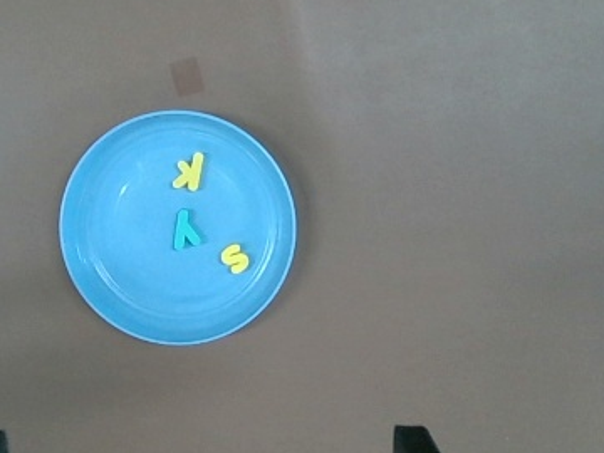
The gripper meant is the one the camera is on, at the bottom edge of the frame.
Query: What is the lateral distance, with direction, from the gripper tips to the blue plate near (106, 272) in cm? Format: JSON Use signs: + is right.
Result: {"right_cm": -11.0}
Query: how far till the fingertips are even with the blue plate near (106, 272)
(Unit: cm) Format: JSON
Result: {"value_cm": 39.6}
